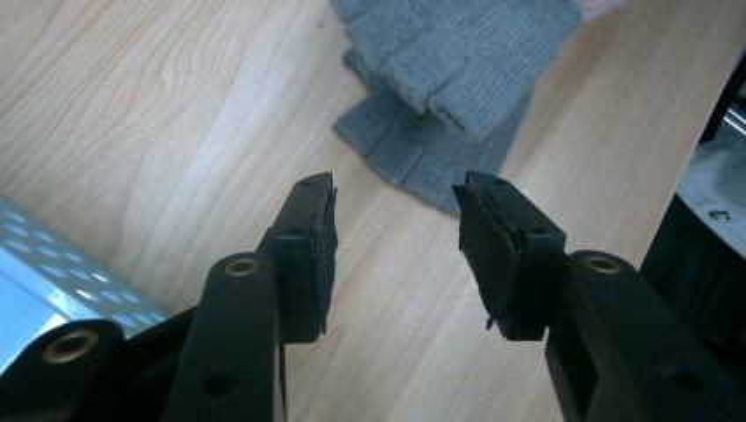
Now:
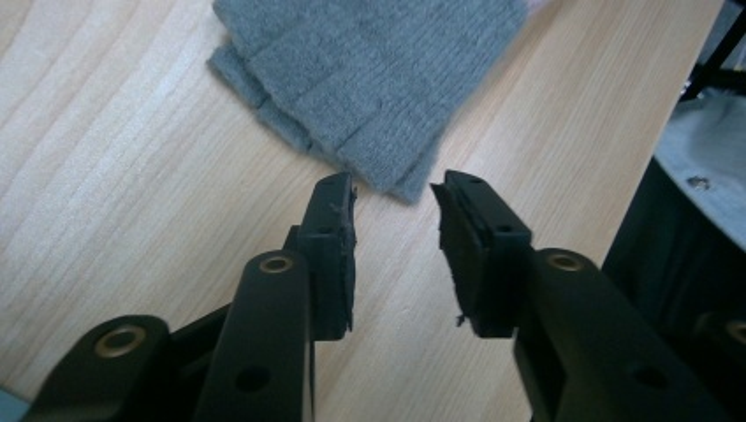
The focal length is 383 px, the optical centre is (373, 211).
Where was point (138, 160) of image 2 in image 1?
[288, 192]
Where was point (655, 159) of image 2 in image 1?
[677, 196]
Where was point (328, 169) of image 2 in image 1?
[414, 199]
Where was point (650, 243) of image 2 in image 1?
[679, 263]
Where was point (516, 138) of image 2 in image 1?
[557, 176]
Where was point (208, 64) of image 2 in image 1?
[333, 127]
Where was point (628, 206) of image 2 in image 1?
[657, 231]
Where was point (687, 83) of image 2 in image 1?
[705, 129]
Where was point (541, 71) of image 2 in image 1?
[575, 124]
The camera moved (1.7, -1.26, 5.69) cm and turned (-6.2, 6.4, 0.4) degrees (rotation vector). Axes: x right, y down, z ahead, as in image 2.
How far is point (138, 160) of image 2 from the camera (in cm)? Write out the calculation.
Same point in image 1: (288, 192)
Lens distortion: small
Corrected for the turn = (288, 192) rotated by (6.2, -6.4, -0.4) degrees = (240, 150)
Disparity in x = 240 - 138 = 102 px
Pixels from centre = 240 - 373 = -133 px
Depth = (focal length * move right - pixels from centre * move ahead) / disparity = (383 * 1.7 - (-133) * 5.69) / 102 = (651.1 - (-756.77)) / 102 = 1407.87 / 102 = 13.8 cm
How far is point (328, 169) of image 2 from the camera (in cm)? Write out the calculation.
Same point in image 1: (414, 199)
Lens distortion: small
Corrected for the turn = (414, 199) rotated by (6.2, -6.4, -0.4) degrees = (371, 157)
Disparity in x = 371 - 328 = 43 px
Pixels from centre = 371 - 373 = -2 px
Depth = (focal length * move right - pixels from centre * move ahead) / disparity = (383 * 1.7 - (-2) * 5.69) / 43 = (651.1 - (-11.38)) / 43 = 662.48 / 43 = 15.4 cm
